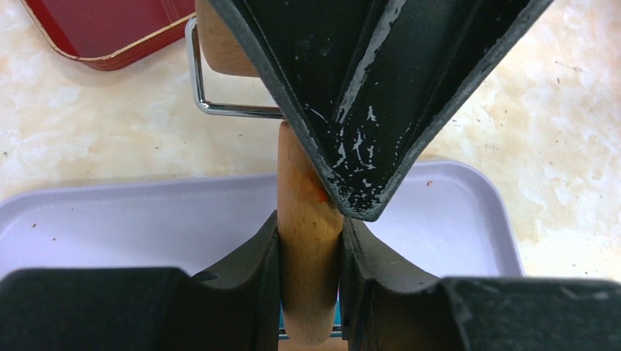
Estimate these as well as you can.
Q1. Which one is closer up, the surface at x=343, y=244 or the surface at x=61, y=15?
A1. The surface at x=343, y=244

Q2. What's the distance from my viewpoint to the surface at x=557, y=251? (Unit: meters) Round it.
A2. 0.20 metres

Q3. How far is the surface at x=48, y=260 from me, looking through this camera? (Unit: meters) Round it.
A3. 0.18 metres

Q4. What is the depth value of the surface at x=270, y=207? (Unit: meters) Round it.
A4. 0.20 metres

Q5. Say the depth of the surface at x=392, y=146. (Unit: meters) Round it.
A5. 0.08 metres

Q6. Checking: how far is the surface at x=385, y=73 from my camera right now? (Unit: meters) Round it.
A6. 0.07 metres

